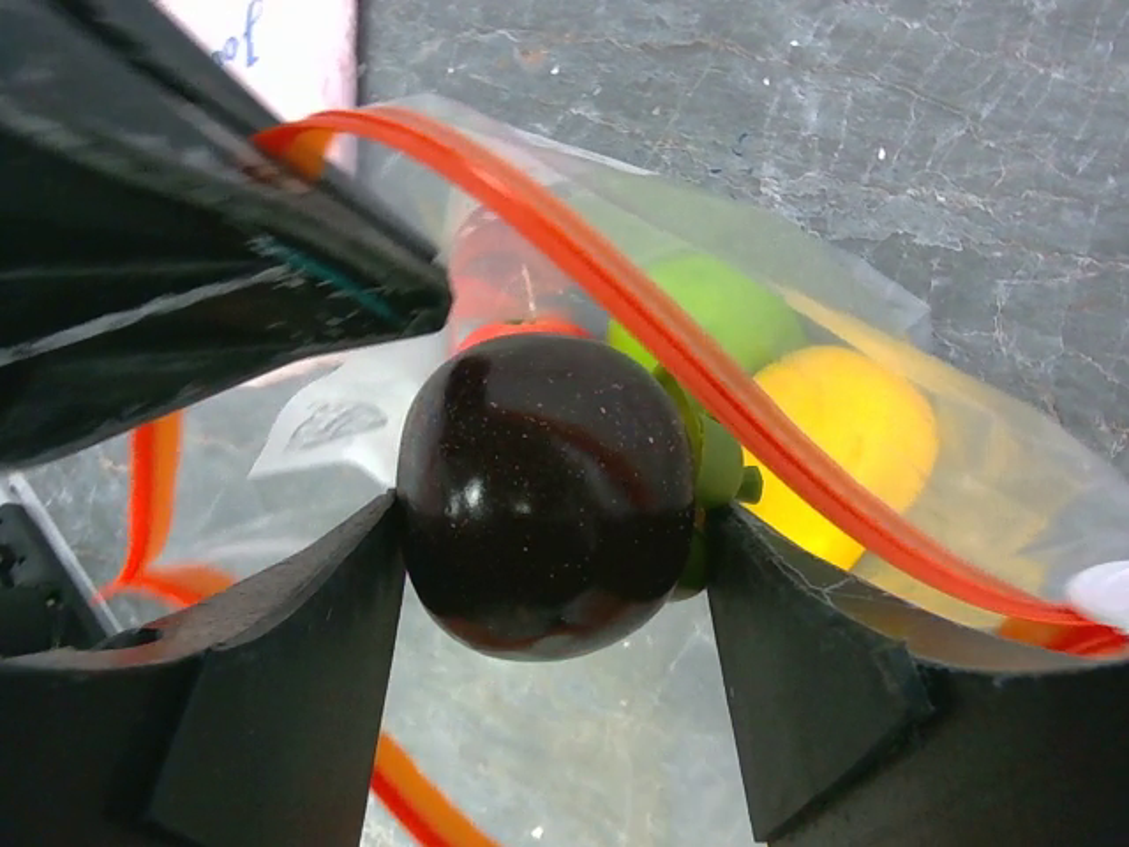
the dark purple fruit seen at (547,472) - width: 5.5 cm
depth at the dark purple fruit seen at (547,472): 11.7 cm
